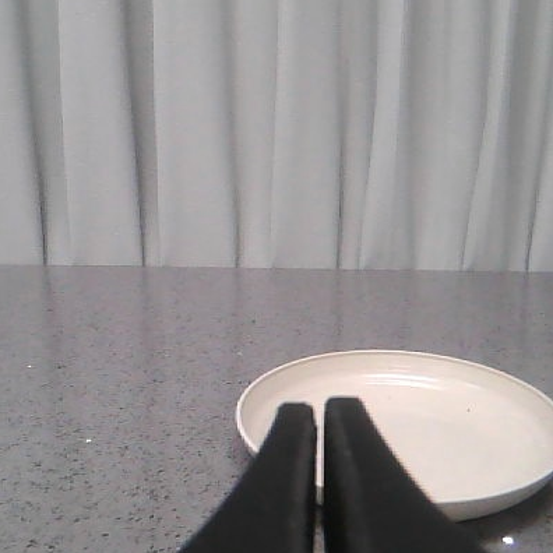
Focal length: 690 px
<question>Operator check: the cream plate at (444, 428) left or right of TCP?</question>
<answer>right</answer>
<question>How far ahead of your fingertips is the cream plate at (444, 428), counting only the way the gripper faces? (Unit: cm) Number only.</question>
<answer>26.5</answer>
